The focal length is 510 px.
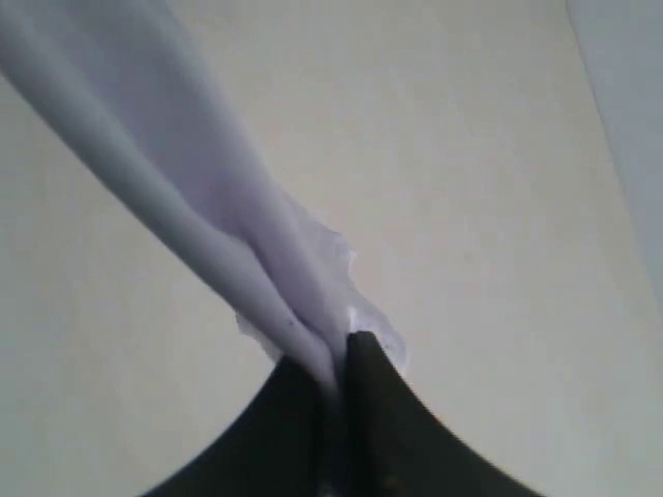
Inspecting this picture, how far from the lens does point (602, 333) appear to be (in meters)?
0.530

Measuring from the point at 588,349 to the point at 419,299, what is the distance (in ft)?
0.673

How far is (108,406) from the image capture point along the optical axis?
1.177 ft

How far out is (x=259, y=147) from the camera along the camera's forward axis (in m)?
0.406

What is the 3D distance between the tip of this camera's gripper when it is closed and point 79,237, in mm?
296

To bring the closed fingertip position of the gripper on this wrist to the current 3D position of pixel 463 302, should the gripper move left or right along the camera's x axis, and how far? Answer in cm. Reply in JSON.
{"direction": "right", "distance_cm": 12.1}

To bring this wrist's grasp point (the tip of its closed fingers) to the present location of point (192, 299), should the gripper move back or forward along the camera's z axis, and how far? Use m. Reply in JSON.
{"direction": "forward", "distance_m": 0.261}

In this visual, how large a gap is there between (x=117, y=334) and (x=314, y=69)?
25.7cm

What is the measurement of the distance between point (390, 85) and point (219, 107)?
0.156 m

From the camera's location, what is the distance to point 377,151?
17.53 inches

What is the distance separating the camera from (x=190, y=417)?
0.378m

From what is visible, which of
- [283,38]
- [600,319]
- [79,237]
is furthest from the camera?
[600,319]

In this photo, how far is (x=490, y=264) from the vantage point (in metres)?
0.483

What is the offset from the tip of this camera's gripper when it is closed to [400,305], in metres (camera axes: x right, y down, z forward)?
(0.060, 0.034, 0.325)

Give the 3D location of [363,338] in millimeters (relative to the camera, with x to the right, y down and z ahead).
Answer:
(7, 24, 113)

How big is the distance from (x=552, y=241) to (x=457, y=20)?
23.5cm

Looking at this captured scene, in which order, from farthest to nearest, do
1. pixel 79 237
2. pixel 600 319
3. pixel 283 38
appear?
1. pixel 600 319
2. pixel 283 38
3. pixel 79 237

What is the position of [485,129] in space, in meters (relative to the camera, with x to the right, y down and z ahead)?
(0.148, -0.095, 0.490)

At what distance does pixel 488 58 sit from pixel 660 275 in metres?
0.292

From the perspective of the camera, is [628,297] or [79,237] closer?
[79,237]

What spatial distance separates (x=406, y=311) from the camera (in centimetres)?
44.7

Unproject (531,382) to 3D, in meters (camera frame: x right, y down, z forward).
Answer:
(0.193, 0.147, 0.493)

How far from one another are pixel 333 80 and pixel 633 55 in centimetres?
29.2

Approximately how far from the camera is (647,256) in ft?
1.791

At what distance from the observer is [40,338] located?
34.6 cm

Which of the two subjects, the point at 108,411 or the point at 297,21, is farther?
the point at 297,21
